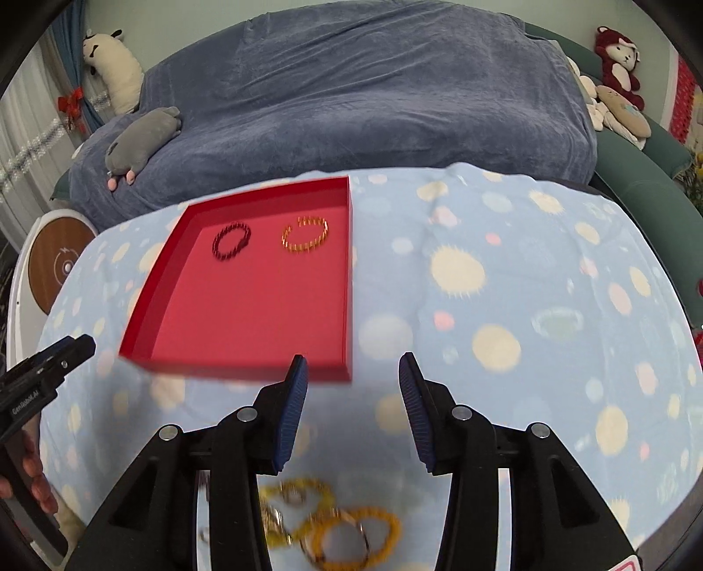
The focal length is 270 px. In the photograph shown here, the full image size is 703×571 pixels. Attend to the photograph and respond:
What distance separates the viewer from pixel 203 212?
346 millimetres

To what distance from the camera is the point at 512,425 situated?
0.177 metres

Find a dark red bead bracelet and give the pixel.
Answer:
(231,240)

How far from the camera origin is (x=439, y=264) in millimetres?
280

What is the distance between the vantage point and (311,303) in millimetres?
269

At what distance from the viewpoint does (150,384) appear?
229mm

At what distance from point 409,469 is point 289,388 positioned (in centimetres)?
14.1

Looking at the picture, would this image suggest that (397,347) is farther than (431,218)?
No

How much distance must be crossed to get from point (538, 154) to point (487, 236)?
73.8 centimetres

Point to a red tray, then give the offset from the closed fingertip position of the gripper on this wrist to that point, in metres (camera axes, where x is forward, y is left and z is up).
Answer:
[246,325], offset (0.134, 0.110, 0.006)

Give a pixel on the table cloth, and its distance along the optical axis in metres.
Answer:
(505, 307), 0.241 metres

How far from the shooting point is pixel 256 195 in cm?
33.1

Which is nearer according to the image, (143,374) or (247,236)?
(143,374)

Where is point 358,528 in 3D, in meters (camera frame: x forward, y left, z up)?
(0.147, -0.004, -0.173)

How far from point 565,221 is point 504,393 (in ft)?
0.958

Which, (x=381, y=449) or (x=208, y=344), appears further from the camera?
(x=208, y=344)

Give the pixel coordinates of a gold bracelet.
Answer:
(305, 234)

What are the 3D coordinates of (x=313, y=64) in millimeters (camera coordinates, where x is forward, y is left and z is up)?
(814, 165, 952)

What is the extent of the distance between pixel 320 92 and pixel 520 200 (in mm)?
910

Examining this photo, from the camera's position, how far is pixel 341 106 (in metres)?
0.752

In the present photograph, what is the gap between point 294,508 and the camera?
159 millimetres
